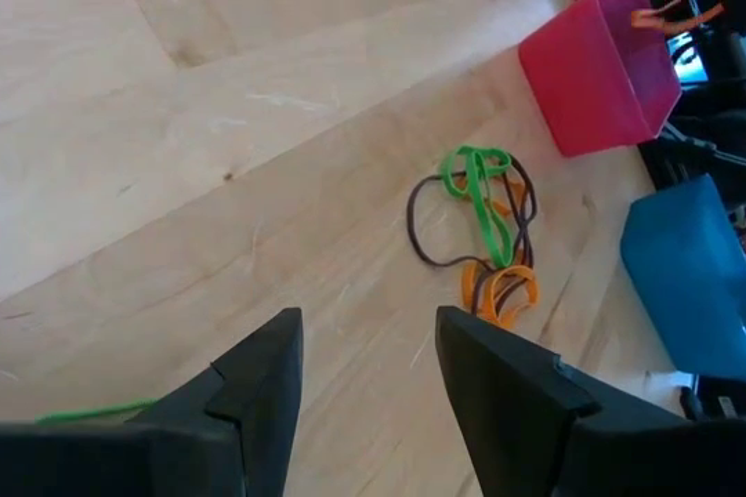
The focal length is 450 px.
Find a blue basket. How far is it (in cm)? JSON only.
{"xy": [685, 261], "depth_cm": 39.6}
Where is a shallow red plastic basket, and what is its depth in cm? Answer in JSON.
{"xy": [596, 62], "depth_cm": 34.3}
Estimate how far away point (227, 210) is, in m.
0.176
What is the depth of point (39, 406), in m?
0.126
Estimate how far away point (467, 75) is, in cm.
31.7
